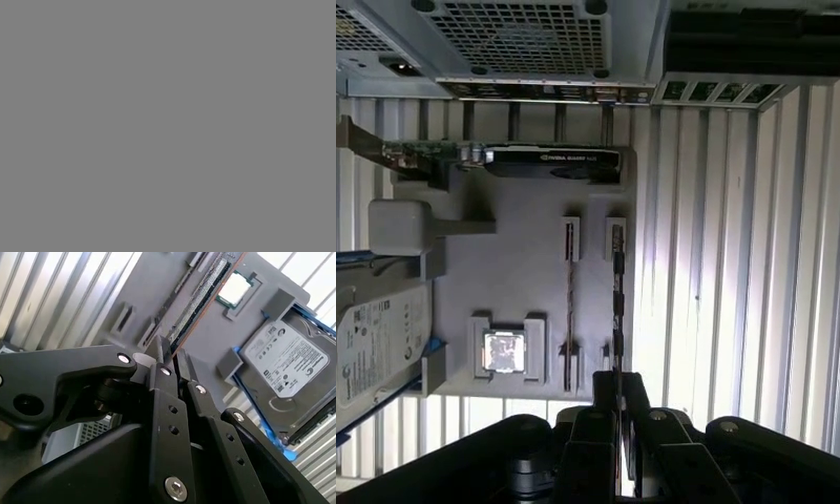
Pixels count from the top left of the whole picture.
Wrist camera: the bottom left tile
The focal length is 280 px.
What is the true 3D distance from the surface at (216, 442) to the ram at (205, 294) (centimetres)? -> It's about 7.8 cm.
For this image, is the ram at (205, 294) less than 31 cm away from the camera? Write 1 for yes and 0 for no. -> 1
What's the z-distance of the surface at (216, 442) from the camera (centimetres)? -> 8.8 cm or so.
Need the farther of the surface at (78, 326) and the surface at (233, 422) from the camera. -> It would be the surface at (78, 326).
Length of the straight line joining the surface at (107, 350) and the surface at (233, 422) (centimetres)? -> About 5.7 cm apart.
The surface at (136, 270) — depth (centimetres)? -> Close to 30.6 cm.
